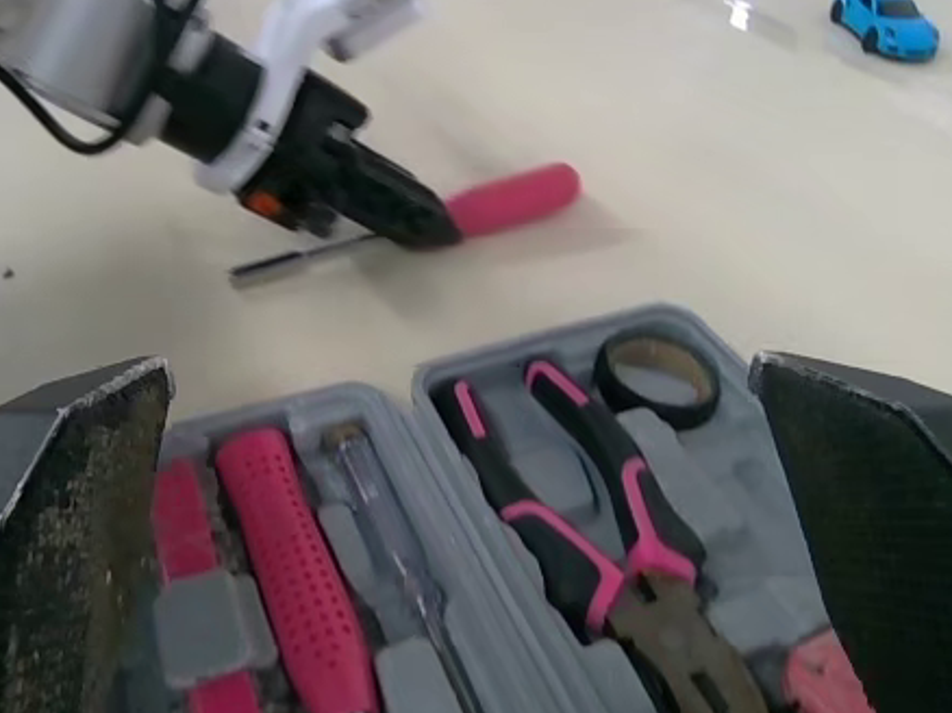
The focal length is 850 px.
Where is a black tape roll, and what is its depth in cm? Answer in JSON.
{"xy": [644, 348], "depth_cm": 29.8}
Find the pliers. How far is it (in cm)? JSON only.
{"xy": [637, 603], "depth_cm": 22.6}
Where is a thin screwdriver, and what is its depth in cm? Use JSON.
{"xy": [383, 522], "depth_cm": 25.6}
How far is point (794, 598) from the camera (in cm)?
23.3
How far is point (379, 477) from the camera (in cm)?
26.9
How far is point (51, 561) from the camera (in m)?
0.067
